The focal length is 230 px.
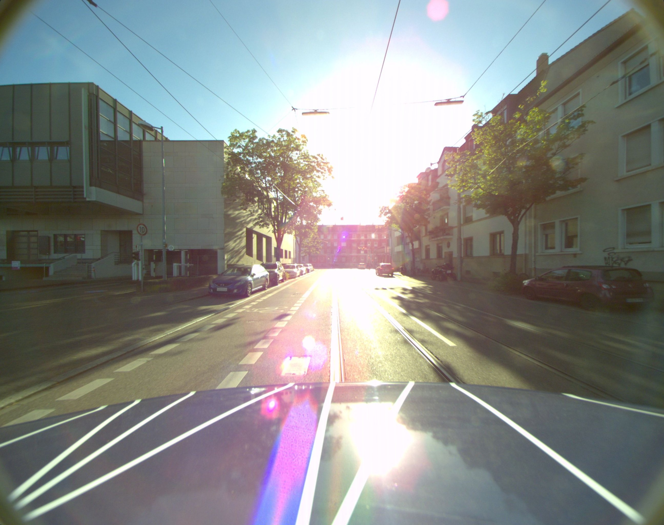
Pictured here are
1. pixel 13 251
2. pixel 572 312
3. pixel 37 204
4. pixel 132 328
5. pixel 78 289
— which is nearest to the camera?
pixel 132 328

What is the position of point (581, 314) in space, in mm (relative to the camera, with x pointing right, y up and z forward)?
(8456, -1668, 7931)

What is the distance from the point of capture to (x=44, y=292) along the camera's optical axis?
11.6 metres

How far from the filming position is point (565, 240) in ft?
40.5

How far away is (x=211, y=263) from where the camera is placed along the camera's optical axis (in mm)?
30390

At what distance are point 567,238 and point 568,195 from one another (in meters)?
3.35

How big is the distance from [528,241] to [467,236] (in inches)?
271

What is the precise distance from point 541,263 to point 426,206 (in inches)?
550

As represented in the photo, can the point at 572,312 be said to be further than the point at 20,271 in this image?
No

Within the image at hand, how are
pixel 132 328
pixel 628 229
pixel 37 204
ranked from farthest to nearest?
pixel 37 204
pixel 628 229
pixel 132 328

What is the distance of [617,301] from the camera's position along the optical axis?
715cm

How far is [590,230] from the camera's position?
36.0 feet

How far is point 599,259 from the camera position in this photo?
417 inches

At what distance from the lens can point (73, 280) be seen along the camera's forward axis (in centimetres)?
1576

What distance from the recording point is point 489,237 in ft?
59.7

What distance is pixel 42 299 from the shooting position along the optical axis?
9612 millimetres

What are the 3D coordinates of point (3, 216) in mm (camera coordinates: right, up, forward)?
(-27734, 4081, 19602)

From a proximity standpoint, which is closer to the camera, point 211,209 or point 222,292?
point 222,292

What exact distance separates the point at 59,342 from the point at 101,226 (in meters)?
20.5

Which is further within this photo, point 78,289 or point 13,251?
point 13,251

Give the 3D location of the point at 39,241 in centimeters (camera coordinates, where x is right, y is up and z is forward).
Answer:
(-2520, 205, 1998)

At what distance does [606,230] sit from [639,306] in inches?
196

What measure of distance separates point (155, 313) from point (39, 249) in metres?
23.2
